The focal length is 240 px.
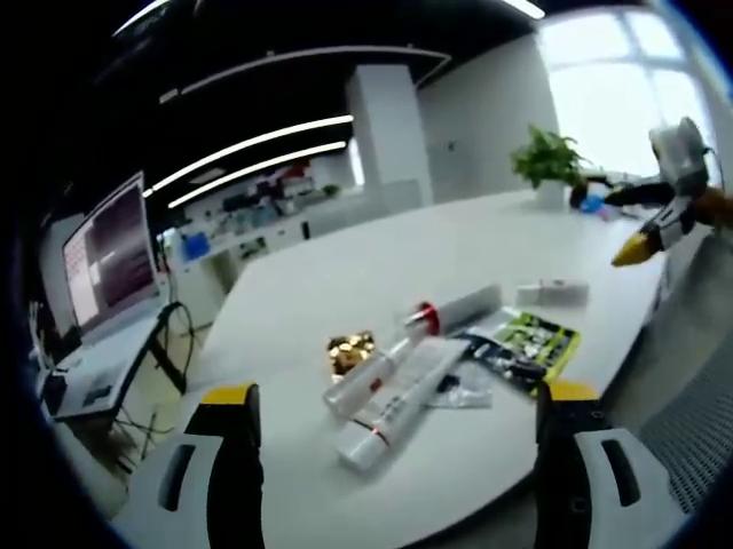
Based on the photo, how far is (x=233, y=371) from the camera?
12.16 inches

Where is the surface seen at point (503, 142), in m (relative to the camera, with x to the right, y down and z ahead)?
(1.259, -1.561, 2.182)

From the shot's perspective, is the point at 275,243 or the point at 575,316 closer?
the point at 575,316

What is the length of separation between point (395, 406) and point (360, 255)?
0.548 m

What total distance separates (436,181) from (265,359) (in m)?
3.622

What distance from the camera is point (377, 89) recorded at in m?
2.141

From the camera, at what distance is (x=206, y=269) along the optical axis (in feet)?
6.675

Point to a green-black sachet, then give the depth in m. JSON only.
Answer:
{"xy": [525, 340], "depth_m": 0.257}

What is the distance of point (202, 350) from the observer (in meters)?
0.373

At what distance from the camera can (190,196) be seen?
145.20 inches

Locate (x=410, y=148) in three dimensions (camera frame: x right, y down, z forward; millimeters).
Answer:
(238, -1598, 2587)

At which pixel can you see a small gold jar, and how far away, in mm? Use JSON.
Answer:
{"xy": [348, 349], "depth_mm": 292}

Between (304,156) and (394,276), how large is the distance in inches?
209.01

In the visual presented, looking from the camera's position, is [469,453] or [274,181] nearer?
[469,453]

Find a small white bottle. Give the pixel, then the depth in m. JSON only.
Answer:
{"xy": [550, 293], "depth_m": 0.303}

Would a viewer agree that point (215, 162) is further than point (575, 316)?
Yes

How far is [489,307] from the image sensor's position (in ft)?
1.091

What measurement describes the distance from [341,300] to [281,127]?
471.1cm

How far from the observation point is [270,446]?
0.187 meters

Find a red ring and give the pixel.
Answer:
(431, 318)

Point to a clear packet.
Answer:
(458,389)

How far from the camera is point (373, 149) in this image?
247.5 cm

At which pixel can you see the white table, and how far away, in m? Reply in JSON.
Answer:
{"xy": [344, 275], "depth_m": 0.581}
